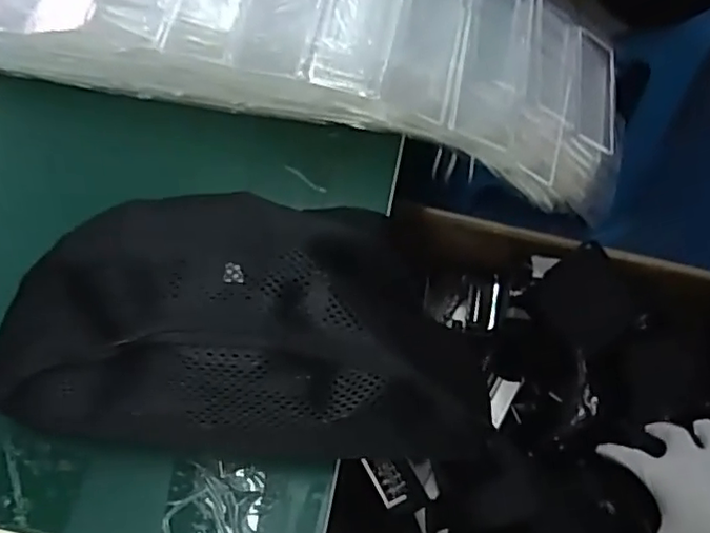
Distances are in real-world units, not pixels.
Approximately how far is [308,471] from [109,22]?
0.934 ft

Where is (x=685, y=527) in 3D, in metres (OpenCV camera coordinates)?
(0.263, 0.209, 0.493)

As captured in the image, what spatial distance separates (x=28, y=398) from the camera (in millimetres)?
355

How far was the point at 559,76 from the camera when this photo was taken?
17.12 inches

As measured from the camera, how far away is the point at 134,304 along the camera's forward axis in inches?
12.86

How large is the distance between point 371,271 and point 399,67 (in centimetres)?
11.6

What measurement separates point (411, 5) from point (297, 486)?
0.285m

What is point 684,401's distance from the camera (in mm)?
645

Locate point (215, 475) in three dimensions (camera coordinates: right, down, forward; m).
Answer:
(-0.082, 0.123, 0.361)

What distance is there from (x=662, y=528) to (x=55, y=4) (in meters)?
0.575

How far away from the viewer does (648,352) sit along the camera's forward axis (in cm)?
67.0

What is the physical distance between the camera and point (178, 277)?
33.5cm

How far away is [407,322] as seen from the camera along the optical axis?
14.96 inches

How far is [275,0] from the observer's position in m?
0.389

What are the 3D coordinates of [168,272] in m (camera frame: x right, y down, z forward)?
(-0.097, 0.005, 0.336)

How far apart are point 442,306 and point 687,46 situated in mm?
529

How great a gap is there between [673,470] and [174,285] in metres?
0.443

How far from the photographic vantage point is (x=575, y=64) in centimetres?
45.2
